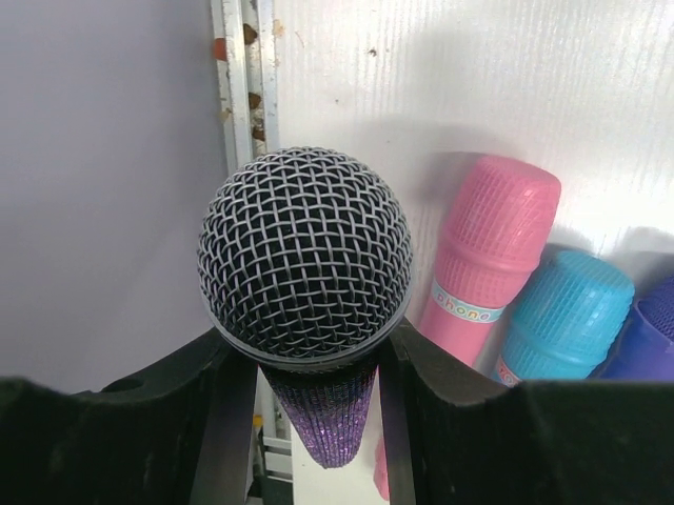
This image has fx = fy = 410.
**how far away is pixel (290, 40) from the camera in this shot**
About 7.7 inches

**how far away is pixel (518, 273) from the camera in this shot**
About 7.1 inches

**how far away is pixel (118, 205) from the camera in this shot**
About 7.1 inches

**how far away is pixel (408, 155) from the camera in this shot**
About 8.1 inches

